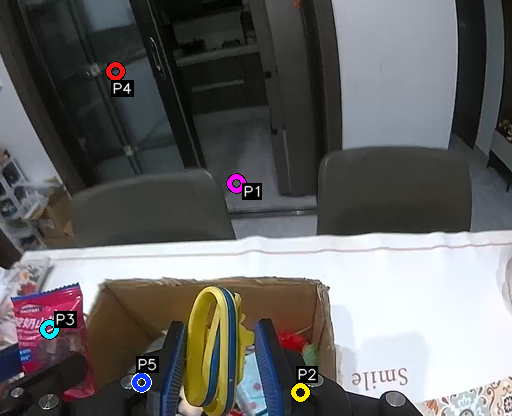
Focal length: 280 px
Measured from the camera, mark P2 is 2.8 inches away.
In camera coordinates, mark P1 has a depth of 81.0 inches.
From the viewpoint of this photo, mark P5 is 2.6 inches away.
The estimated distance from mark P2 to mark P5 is 1.9 inches.
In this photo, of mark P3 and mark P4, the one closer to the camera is mark P3.
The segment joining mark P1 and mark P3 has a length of 77.3 inches.
